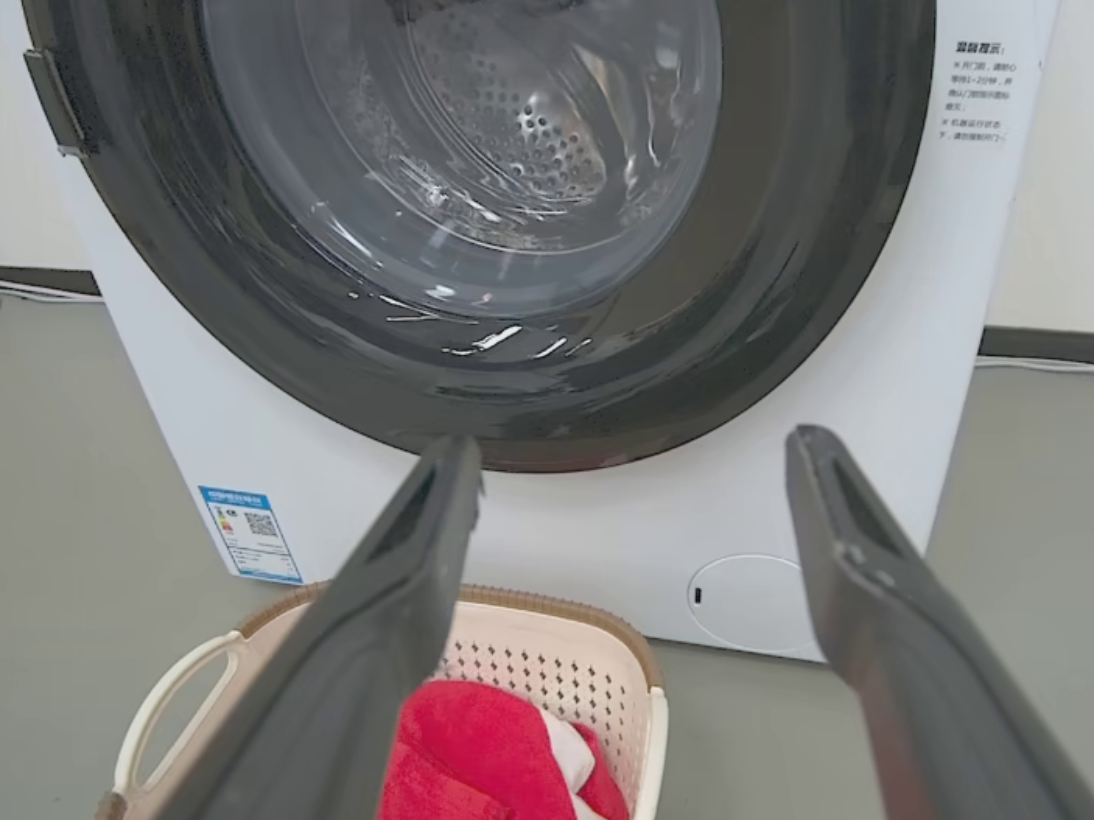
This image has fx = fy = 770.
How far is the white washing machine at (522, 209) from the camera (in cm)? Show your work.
Real span ≈ 64.0 cm
Edge pixels: (72, 209), (1009, 209)
Apparent span = 1009 − 72 = 937 px
Distance = focal length × real span ÷ apparent span = 770 × 64.0 ÷ 937 = 52.6 cm
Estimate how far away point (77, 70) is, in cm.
46.2
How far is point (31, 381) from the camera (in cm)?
115.2
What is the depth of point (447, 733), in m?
0.558
